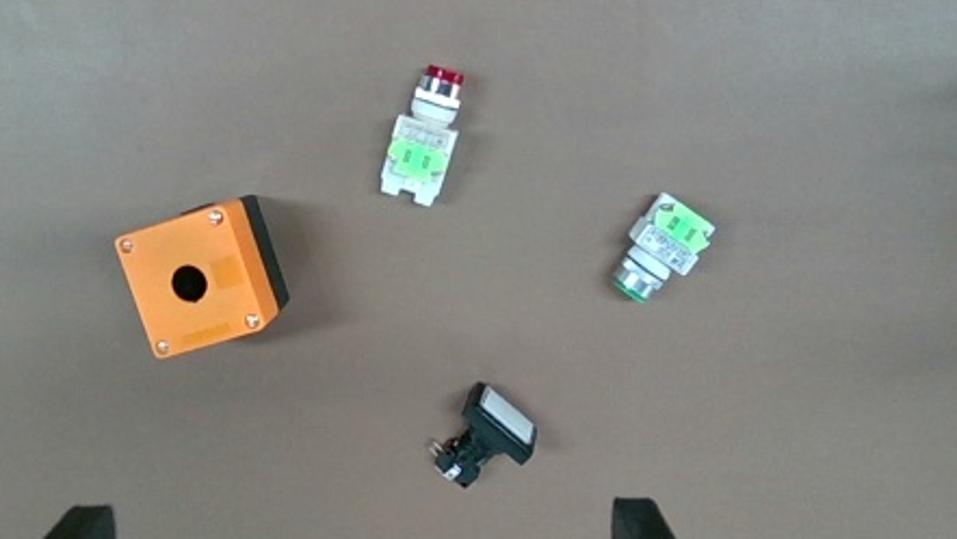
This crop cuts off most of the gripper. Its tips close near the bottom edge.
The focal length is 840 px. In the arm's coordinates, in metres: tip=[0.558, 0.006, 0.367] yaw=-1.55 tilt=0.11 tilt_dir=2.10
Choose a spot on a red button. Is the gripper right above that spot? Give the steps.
Red button: at (427, 141)
Spot straight below the gripper: (462, 219)
Offset right in the image ≈ -0.019 m
Offset up in the image ≈ 0.050 m
Image right, in the arm's axes = (cos(yaw), sin(yaw)) = (cos(-1.55), sin(-1.55)) = (0.021, -1.000)
Image up, in the arm's axes = (-sin(yaw), cos(yaw)) = (1.000, 0.021)
Move = offset right × image right + offset up × image up = -0.019 × (0.021, -1.000) + 0.050 × (1.000, 0.021) = (0.050, 0.020) m
New position = tip + move = (0.558, 0.006) + (0.050, 0.020) = (0.608, 0.026) m
Distance to move = √(0.050² + 0.020²) = 0.054 m
Lined up (within 0.02 m)? 0.054 ≥ 0.02, so no
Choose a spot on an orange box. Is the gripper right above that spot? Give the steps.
Orange box: at (202, 280)
Spot straight below the gripper: (462, 219)
Offset right in the image ≈ -0.151 m
Offset up in the image ≈ -0.027 m
Image right, in the arm's axes = (cos(yaw), sin(yaw)) = (cos(-1.55), sin(-1.55)) = (0.021, -1.000)
Image up, in the arm's axes = (-sin(yaw), cos(yaw)) = (1.000, 0.021)
Move = offset right × image right + offset up × image up = -0.151 × (0.021, -1.000) + (-0.027) × (1.000, 0.021) = (-0.030, 0.150) m
New position = tip + move = (0.558, 0.006) + (-0.030, 0.150) = (0.528, 0.156) m
Distance to move = √((-0.030)² + 0.150²) = 0.153 m
Lined up (within 0.02 m)? 0.153 ≥ 0.02, so no
